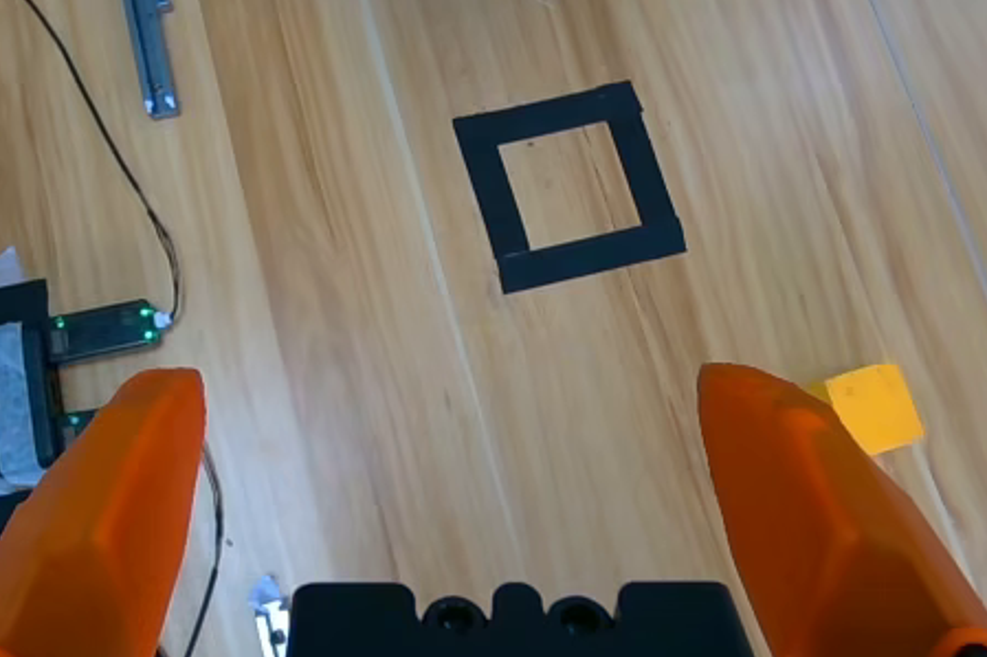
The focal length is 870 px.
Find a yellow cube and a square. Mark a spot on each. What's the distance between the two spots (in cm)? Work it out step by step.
Yellow cube: at (871, 401), depth ≈ 40.8 cm
Square: at (524, 269), depth ≈ 45.4 cm
Gap across the image ≈ 17.4 cm
Depth gap = 45.4 - 40.8 = 4.6 cm
Straight-line distance = √(gap across the image² + depth gap²) = √(17.4² + 4.6²) = 18.0 cm
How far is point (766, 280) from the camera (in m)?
0.458
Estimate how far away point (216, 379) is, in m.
0.436
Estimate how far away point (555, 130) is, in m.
0.470
